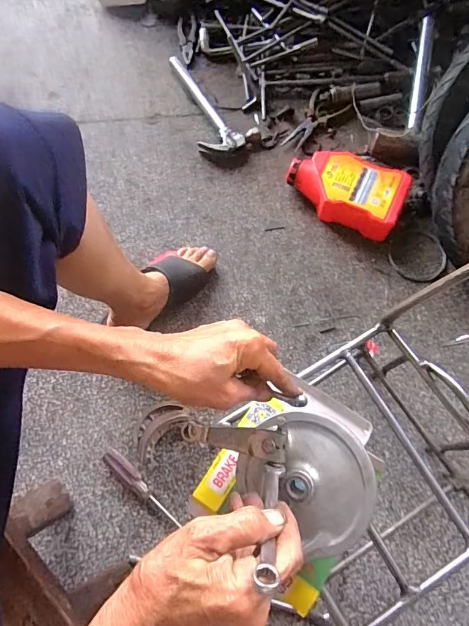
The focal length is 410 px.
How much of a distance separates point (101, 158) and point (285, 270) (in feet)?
1.467

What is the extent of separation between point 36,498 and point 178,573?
40.2 cm

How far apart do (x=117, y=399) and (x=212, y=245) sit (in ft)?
1.050

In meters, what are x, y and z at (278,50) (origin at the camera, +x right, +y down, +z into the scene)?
(0.094, -0.564, 0.877)

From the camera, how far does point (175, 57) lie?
90.8cm

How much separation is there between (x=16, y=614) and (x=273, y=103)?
922 mm

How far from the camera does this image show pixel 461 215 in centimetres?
64.0

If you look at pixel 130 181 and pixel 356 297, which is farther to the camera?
pixel 130 181

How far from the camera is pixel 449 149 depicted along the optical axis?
623 mm

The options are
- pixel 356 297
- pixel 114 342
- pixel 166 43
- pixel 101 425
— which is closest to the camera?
pixel 114 342

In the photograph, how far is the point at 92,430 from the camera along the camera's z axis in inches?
25.80

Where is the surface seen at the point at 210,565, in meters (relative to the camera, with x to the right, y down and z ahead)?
(-0.015, 0.154, 0.248)

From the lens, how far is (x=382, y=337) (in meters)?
0.697

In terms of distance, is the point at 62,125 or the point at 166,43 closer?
the point at 62,125

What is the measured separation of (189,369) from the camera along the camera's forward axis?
0.297 m

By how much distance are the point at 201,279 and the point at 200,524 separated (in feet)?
1.724

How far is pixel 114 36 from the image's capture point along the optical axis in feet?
3.191

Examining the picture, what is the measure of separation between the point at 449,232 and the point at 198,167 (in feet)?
1.571

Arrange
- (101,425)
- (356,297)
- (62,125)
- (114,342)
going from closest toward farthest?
(114,342) → (62,125) → (101,425) → (356,297)

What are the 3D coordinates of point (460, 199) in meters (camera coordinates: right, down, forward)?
(0.346, -0.174, 0.624)

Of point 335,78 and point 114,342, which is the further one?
point 335,78

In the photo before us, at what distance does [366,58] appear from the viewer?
34.40 inches

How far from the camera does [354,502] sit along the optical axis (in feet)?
1.208
